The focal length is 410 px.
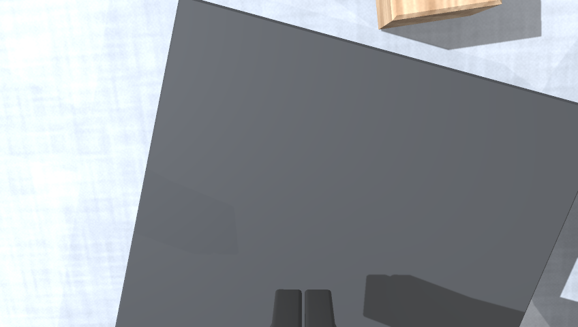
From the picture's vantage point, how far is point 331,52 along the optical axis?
11.6 cm

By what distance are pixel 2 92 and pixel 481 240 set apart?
172 mm

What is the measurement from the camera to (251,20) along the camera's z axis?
0.377 feet

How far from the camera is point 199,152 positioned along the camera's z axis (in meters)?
0.123

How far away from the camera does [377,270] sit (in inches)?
5.07

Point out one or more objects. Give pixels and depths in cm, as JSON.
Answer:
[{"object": "box", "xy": [341, 183], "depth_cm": 12.4}]

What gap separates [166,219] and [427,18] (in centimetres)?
10.1

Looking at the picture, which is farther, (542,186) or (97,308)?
(97,308)

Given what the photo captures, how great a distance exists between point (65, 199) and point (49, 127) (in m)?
0.027

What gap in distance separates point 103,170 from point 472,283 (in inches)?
5.27

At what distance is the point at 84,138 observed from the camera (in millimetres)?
151

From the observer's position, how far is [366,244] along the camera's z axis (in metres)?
0.127

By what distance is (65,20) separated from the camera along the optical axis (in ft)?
0.467

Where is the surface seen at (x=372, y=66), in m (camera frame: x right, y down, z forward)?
(0.024, -0.028, 0.116)

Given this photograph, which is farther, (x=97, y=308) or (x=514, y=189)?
(x=97, y=308)

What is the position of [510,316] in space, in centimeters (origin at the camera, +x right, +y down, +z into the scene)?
(7.1, 4.9, 13.0)

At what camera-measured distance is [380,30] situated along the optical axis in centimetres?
13.9

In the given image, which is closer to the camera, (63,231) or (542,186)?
(542,186)
